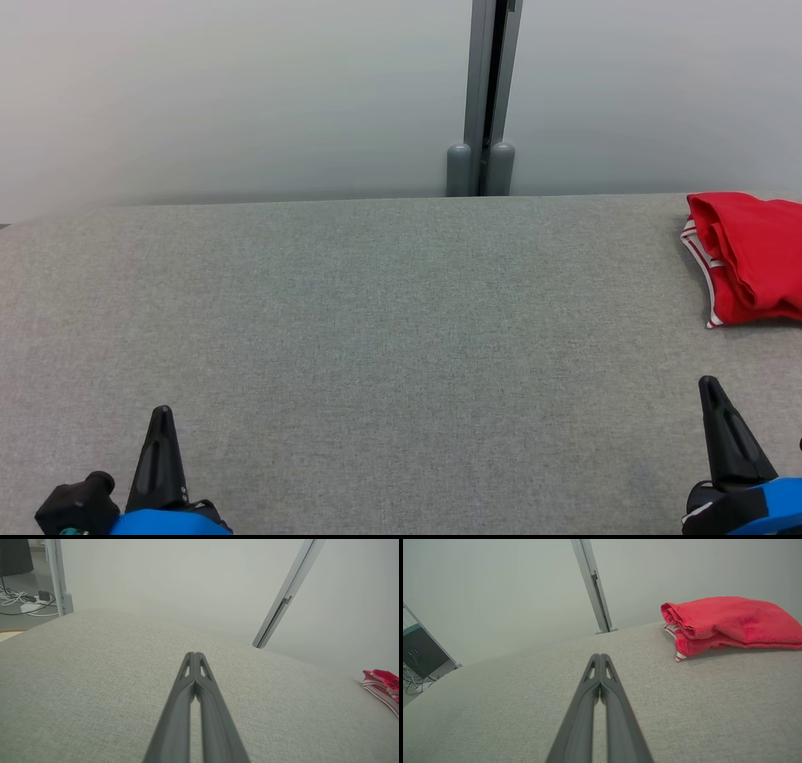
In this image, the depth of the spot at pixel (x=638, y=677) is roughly 27cm.
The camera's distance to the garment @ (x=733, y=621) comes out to 24cm.
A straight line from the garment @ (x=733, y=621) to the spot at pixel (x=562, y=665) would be 33cm long.
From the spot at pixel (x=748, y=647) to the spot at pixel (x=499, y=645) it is 105cm.
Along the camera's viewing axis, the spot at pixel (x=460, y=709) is 33cm out.
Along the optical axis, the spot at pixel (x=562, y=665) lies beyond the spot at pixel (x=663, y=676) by 11cm.
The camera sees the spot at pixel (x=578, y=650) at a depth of 41cm.
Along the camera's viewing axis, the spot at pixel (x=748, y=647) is 24cm out.
